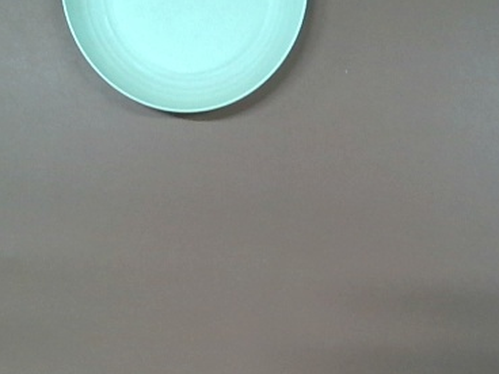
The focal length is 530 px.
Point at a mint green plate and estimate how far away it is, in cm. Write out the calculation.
Location: (185, 10)
Opposite edges: (67, 16), (303, 16)
Span in pixels = 303 − 67 = 236 px
Actual span ≈ 21.9 cm
Distance from the camera = focal length × actual span / span in pixels = 530 × 21.9 / 236 = 49.2 cm
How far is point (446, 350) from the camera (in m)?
0.555
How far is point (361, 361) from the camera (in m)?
0.560
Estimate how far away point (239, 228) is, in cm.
53.8
